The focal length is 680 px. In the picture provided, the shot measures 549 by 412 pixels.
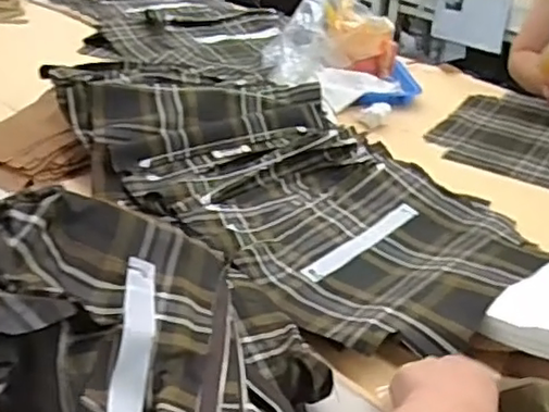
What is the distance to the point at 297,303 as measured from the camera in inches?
28.70

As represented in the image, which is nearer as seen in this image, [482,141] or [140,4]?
[482,141]

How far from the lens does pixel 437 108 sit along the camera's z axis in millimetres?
1262

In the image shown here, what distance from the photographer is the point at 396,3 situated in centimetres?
270.8

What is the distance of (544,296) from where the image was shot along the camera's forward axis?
65.8 centimetres

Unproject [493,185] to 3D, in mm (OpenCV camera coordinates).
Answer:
(328, -31, 1010)

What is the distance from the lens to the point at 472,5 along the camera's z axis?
8.103 ft

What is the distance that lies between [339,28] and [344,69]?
4.17 inches

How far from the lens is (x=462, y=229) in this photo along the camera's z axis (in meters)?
0.846

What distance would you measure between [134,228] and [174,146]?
1.237ft

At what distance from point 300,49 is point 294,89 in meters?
0.106

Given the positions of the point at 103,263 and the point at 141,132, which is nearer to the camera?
the point at 103,263

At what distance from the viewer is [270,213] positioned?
2.896ft

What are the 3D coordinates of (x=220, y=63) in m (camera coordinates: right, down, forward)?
(-0.109, -0.287, 1.379)

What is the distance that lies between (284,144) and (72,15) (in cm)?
86.7

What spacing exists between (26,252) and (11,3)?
1.385 m

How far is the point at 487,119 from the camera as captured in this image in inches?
48.27

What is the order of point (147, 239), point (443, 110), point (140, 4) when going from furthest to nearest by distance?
point (140, 4)
point (443, 110)
point (147, 239)

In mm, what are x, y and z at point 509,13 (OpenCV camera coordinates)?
(839, -688, 2405)

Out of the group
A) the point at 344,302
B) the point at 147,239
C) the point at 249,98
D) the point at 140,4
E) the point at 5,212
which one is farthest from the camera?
the point at 140,4

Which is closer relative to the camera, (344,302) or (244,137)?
(344,302)

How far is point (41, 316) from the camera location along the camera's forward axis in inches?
15.36

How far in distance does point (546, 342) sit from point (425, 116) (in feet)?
2.242
